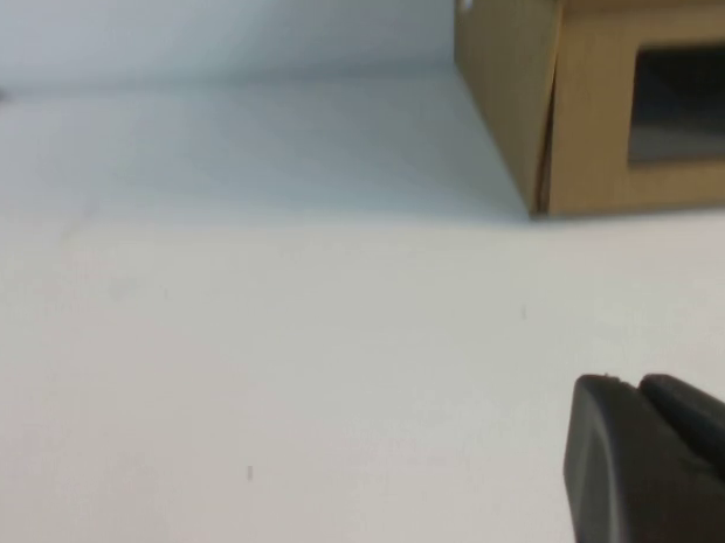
Give me the range from the camera to pixel (646, 9). Give it in centimeters. A rough figure will do.
38
I need to know: is pixel (435, 61) over 100 centimeters from the camera? Answer yes or no.
no
In three-dimensional space, how far apart are pixel (320, 437) and pixel (487, 420), in centimeters? A rough figure will do.
7
